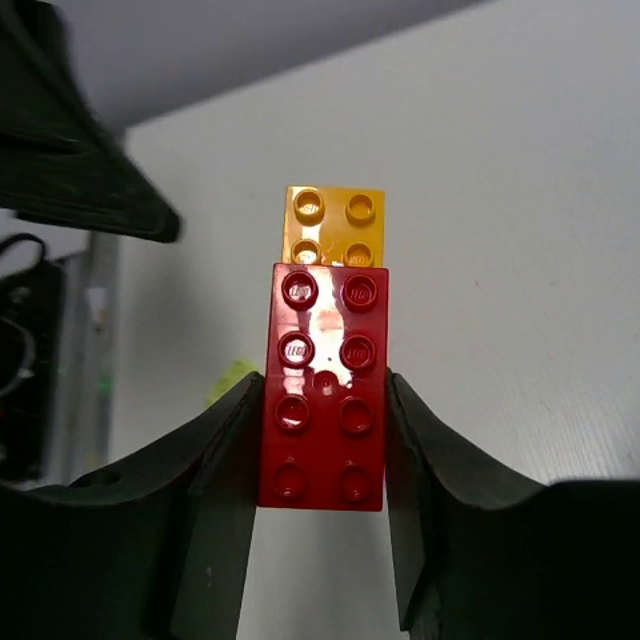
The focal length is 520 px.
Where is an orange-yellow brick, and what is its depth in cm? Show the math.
Pixel: (334, 228)
Endpoints: (284, 224), (384, 228)
Size in the image = sqrt((384 - 284)^2 + (228 - 224)^2) = 100 px
Physical size: about 3.1 cm
Distance = focal length * physical size / size in the image = 520 * 3.1 / 100 = 16.1 cm
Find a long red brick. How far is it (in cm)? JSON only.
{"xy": [323, 387], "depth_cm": 14.0}
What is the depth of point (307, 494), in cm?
13.4
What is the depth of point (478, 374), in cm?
34.8
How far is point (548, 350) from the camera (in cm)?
34.2
